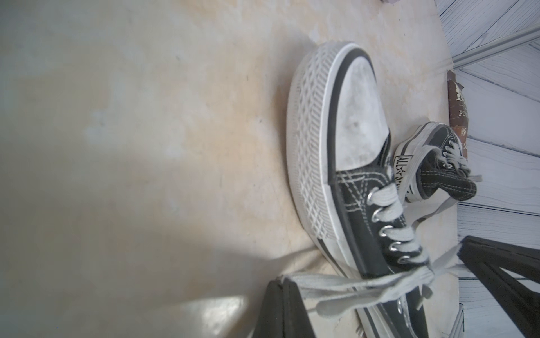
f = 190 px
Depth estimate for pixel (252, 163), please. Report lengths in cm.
8.8 cm
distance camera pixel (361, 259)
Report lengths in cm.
9.9 cm
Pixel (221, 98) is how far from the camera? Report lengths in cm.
7.9 cm
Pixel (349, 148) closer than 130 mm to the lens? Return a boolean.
true
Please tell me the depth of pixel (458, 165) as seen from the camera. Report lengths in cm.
24.5 cm
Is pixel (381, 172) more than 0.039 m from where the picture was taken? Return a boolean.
true
